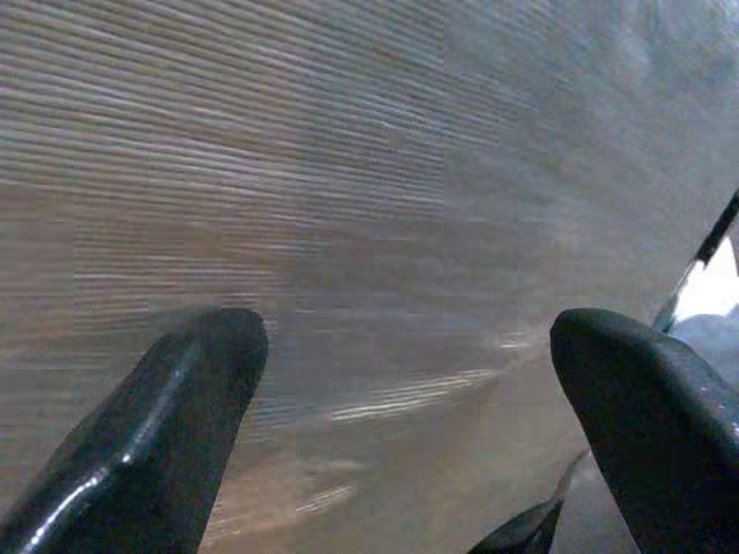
**Question:** Which one's further back, the spot at pixel (624,428) or the spot at pixel (449,405)?
**Answer:** The spot at pixel (449,405)

**Question:** How far is it from the spot at pixel (449,405) over to the spot at pixel (154,185) in m?
**Answer:** Around 0.145 meters

**Question:** Okay, how far behind the spot at pixel (126,186) does the spot at pixel (531,156) sit in m?
**Answer:** Around 0.060 meters

**Question:** So how far is the spot at pixel (624,428) from the spot at pixel (126,186) in m?
**Answer:** Around 0.099 meters

**Question:** Where along the depth axis is the spot at pixel (233,266), counting from the camera in m?
**Answer:** Around 0.107 meters

**Question:** Distance from the spot at pixel (233,266) to the spot at pixel (531,156) in m?
**Answer:** Around 0.098 meters

**Question:** I need to know: is the spot at pixel (154,185) over 0.07 meters from the camera? Yes or no?
**Answer:** Yes

